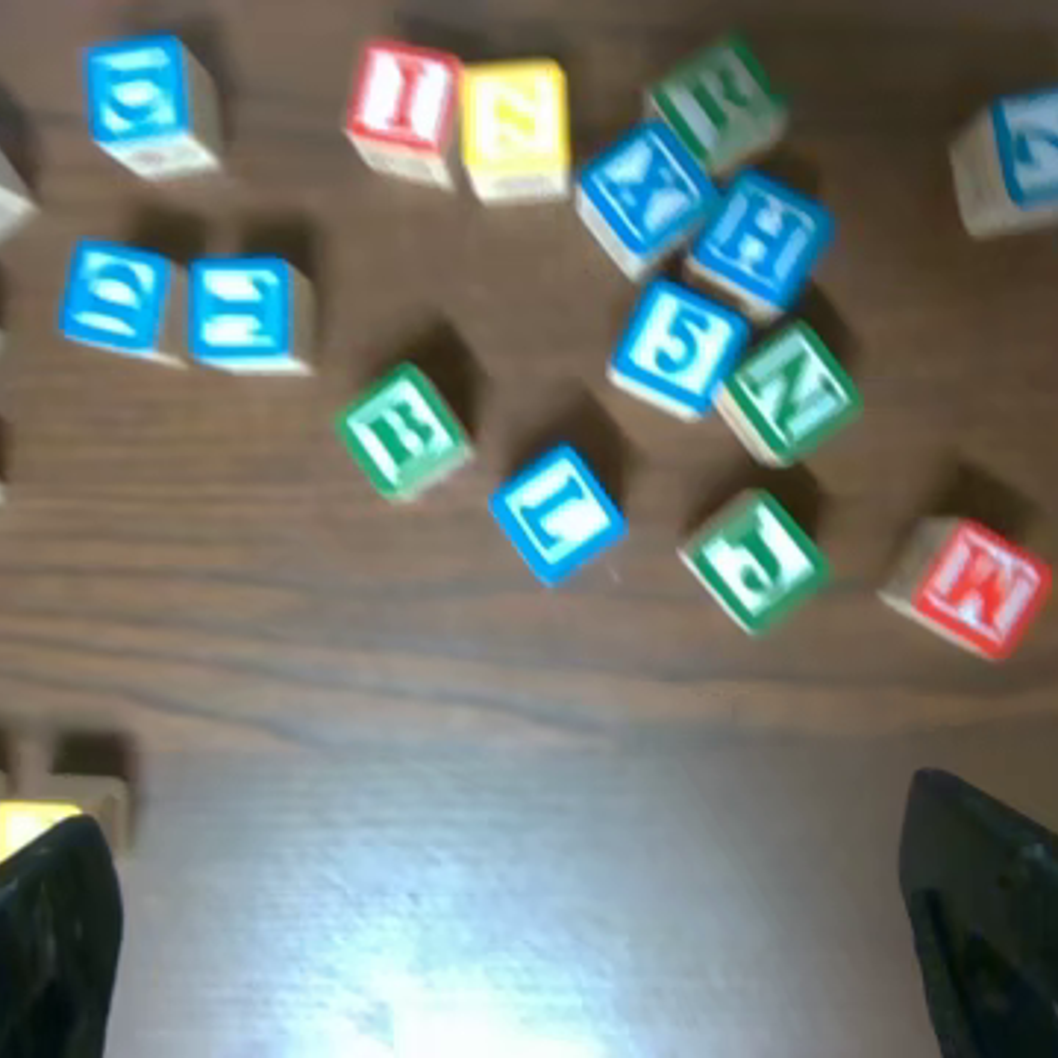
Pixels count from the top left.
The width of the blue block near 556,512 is 2.9 centimetres.
